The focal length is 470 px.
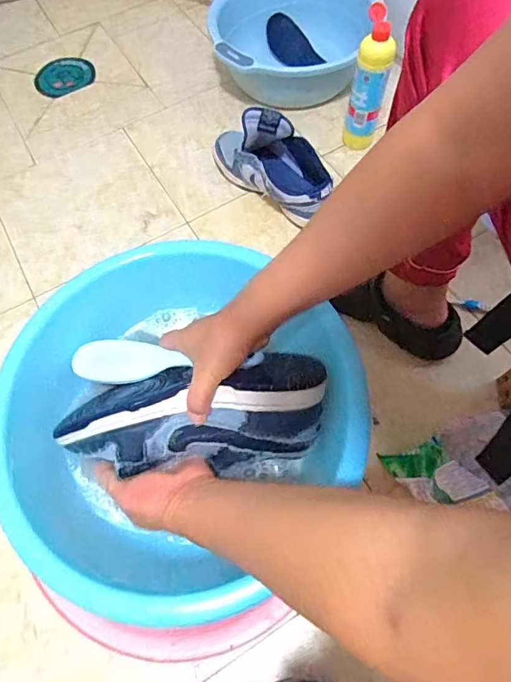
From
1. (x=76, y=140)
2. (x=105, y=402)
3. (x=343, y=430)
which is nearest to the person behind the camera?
(x=343, y=430)

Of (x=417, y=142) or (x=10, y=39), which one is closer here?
(x=417, y=142)

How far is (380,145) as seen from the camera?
327 millimetres

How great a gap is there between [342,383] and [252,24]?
920mm

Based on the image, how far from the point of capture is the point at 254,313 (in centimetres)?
40.9

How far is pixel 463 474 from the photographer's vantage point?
1.899 feet

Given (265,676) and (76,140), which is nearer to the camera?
(265,676)

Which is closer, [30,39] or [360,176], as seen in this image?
[360,176]

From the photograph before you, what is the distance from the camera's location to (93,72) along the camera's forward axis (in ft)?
3.447

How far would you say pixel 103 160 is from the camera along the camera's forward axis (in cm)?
91.8

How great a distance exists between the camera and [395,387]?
756 millimetres

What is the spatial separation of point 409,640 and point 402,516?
6.1 centimetres

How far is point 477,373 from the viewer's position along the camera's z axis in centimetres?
74.1

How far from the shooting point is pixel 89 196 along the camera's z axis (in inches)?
35.25

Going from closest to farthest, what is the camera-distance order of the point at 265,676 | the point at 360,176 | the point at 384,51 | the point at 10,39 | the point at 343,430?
the point at 360,176
the point at 343,430
the point at 265,676
the point at 384,51
the point at 10,39

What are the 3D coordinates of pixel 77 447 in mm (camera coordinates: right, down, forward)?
(-176, 101, 466)

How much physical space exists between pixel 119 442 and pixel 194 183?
23.77 inches

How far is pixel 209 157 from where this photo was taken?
92.7 centimetres

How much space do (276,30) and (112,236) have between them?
2.048 ft

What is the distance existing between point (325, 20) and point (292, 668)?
3.959 ft

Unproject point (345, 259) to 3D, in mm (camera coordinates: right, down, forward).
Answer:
(68, -65, 363)

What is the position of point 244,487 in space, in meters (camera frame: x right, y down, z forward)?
(-0.010, 0.114, 0.392)

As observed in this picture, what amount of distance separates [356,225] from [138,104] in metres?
0.850
